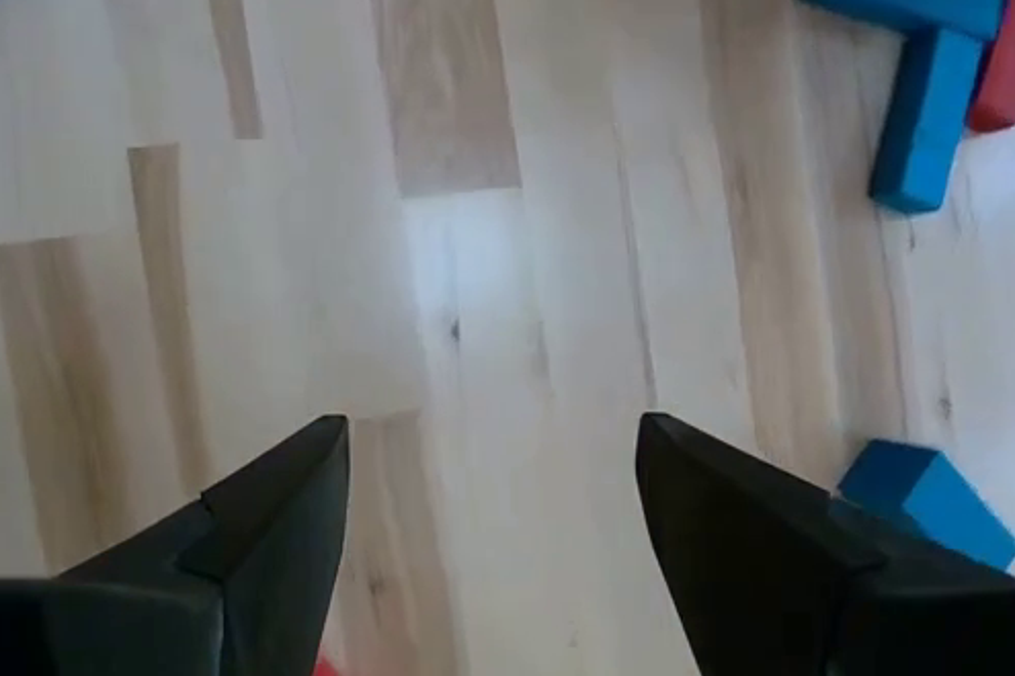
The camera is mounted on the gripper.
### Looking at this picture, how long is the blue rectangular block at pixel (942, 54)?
approximately 7.7cm

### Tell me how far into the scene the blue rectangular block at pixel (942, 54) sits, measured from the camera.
approximately 27.7cm

